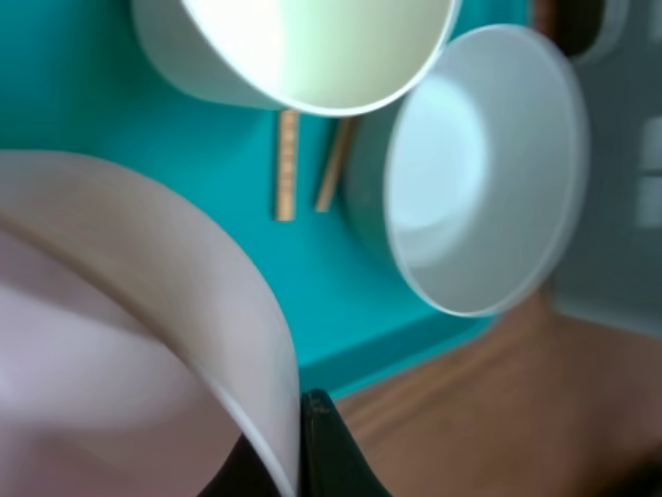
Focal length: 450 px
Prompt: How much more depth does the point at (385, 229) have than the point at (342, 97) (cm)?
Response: 5.5 centimeters

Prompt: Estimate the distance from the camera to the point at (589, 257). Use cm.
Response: 28.9 centimeters

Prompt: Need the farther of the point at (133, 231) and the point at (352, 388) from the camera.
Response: the point at (352, 388)

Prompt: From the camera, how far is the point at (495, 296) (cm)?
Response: 21.4 centimeters

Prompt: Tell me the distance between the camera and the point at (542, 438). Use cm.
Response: 34.3 centimeters

